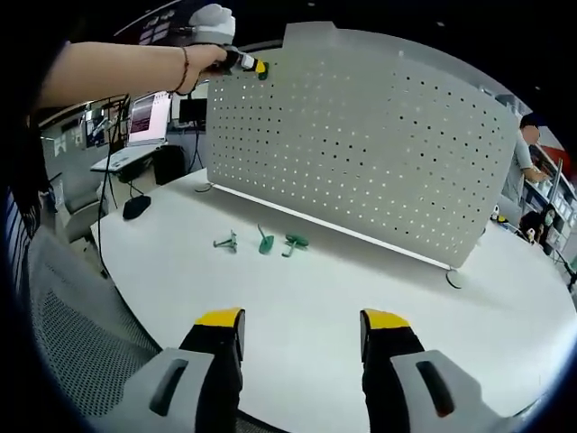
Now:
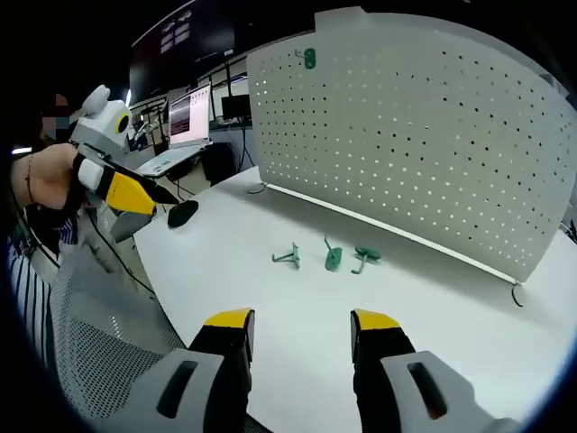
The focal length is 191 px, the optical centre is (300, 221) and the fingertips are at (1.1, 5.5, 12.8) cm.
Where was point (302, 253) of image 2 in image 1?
[239, 240]
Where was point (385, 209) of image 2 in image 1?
[326, 208]
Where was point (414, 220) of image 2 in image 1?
[352, 218]
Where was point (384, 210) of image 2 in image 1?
[325, 209]
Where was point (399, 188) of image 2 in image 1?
[339, 190]
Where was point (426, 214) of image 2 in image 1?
[362, 211]
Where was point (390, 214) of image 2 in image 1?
[331, 212]
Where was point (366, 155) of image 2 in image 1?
[311, 160]
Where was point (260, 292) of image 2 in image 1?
[203, 276]
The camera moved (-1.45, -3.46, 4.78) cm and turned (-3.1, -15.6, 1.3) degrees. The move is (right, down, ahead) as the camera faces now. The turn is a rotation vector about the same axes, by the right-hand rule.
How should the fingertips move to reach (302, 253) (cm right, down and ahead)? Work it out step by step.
Same point in image 1: (239, 240)
Lens distortion: small
With the camera's turn undone = (239, 240) rotated by (3.1, 15.6, -1.3) degrees = (293, 230)
Parallax in y = 230 − 253 = -23 px
Pixels from centre = 230 − 221 = 9 px
Depth = (focal length × move down − pixels from centre × move ahead) ÷ parallax = (191 × (-3.46) − 9 × 4.78) ÷ (-23) = (-660.86 − 43.02) ÷ (-23) = -703.88 ÷ (-23) = 30.6 cm
Right of the camera = (x − centre x) × depth ÷ focal length = (302 − 300) × 30.6 ÷ 191 = 0.3 cm
Down from the camera = (y − centre y) × depth ÷ focal length = (253 − 221) × 30.6 ÷ 191 = 5.1 cm
From the fingertips = (right, down, depth) − fingertips = (0.3, 5.1, 30.6) − (1.1, 5.5, 12.8) = (-0.8, -0.4, 17.8) cm
Between the fingers? no
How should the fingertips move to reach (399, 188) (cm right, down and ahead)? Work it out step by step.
Same point in image 1: (339, 190)
Lens distortion: too large to triangulate
Estimated depth ≈ 29.5 cm
Right of the camera ≈ 17.2 cm
Down from the camera ≈ -5.7 cm
From the fingertips = (right, down, depth) − fingertips = (17.2, -5.7, 29.5) − (1.1, 5.5, 12.8) = (16.1, -11.2, 16.7) cm
Between the fingers? no
